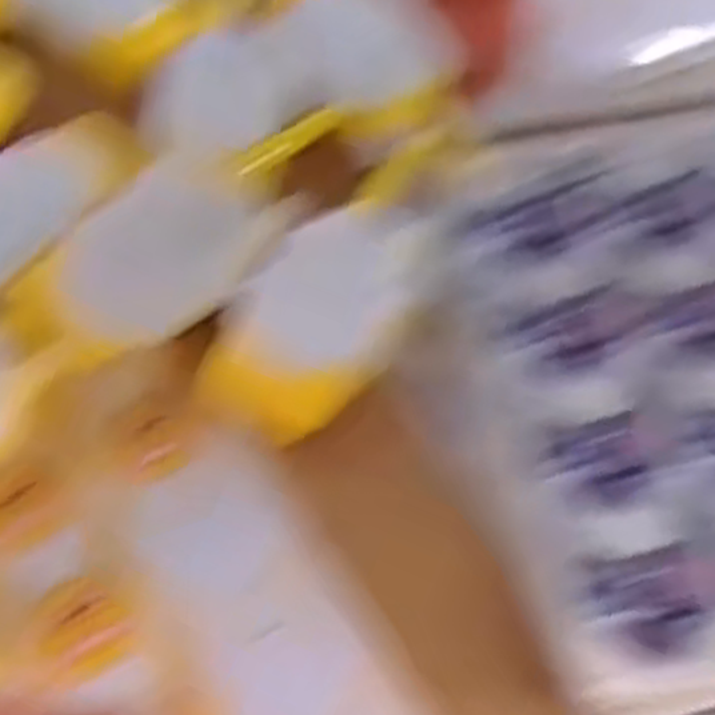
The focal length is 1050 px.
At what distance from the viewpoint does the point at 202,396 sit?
445 mm

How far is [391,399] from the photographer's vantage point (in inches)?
17.65

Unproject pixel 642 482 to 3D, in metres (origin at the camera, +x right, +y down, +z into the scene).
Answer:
(0.114, 0.051, 0.435)

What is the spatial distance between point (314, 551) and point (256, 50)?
25.6 cm

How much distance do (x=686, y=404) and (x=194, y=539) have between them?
213 millimetres

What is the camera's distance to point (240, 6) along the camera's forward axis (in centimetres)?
55.9

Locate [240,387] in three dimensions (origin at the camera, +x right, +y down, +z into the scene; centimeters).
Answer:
(-4.9, 1.3, 43.9)

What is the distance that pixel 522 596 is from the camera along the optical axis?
16.21 inches

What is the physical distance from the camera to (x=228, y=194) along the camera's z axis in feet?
1.513

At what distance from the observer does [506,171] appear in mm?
510

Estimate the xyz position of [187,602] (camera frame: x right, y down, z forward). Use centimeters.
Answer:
(-6.6, 9.5, 40.2)

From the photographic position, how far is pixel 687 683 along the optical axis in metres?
0.390

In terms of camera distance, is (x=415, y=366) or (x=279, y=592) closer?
(x=279, y=592)

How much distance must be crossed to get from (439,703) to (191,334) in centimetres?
18.3

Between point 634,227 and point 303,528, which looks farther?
point 634,227

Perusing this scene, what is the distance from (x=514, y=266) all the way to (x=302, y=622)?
0.189m

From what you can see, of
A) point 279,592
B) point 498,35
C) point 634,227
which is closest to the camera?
point 279,592

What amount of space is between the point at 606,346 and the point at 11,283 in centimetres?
26.0

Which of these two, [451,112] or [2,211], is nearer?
[2,211]

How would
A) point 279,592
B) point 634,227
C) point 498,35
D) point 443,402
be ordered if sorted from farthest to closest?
point 498,35, point 634,227, point 443,402, point 279,592

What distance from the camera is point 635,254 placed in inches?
19.24

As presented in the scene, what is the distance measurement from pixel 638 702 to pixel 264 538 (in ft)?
0.498

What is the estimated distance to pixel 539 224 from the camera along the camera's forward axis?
500 millimetres
